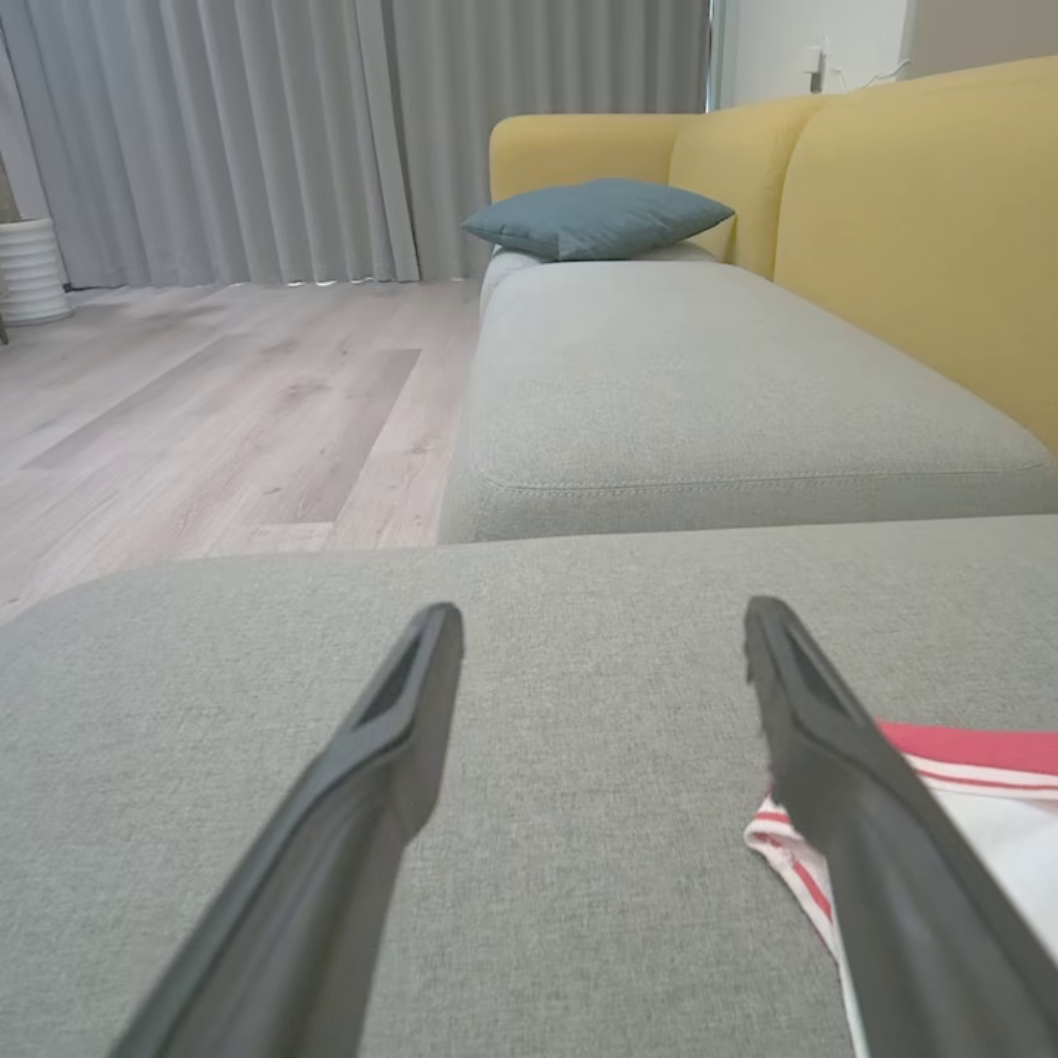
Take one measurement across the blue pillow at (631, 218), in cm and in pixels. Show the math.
Actual size ≈ 66.4 cm
Edges: (462, 223), (732, 216)
Size in pixels = sqrt((732 - 462)^2 + (223 - 216)^2) = 270 px
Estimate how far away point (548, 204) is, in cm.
164.9
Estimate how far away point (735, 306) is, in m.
1.065
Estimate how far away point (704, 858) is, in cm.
22.4
